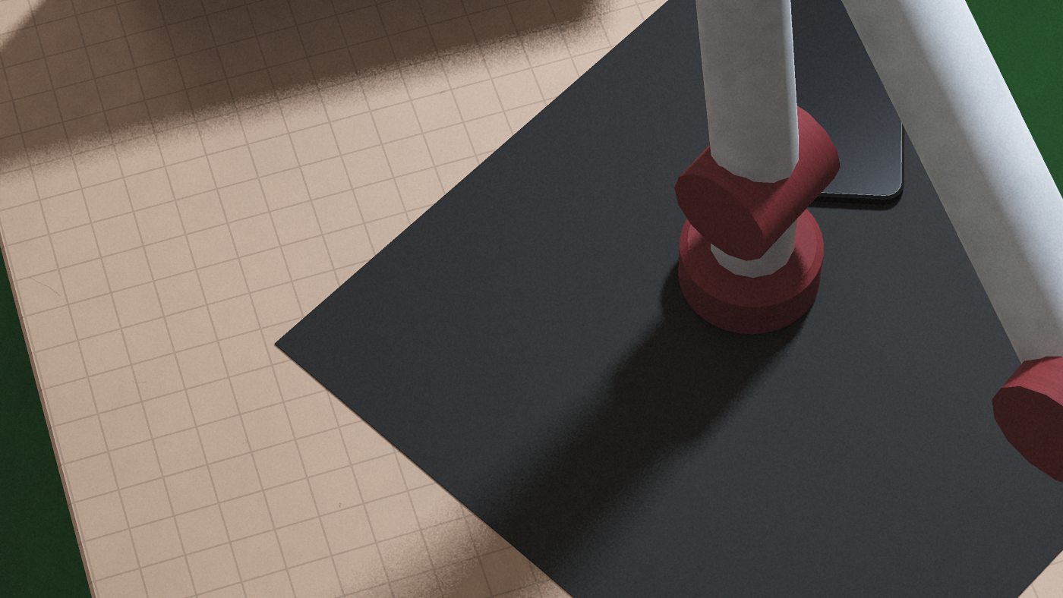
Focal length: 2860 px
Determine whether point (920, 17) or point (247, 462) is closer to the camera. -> Point (920, 17).
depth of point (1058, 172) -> ~2.58 m.
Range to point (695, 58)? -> ~1.60 m.
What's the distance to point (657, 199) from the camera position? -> ~1.55 m.
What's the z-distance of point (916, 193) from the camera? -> ~1.55 m.
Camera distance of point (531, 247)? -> ~1.53 m.
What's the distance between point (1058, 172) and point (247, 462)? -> ~1.28 m.
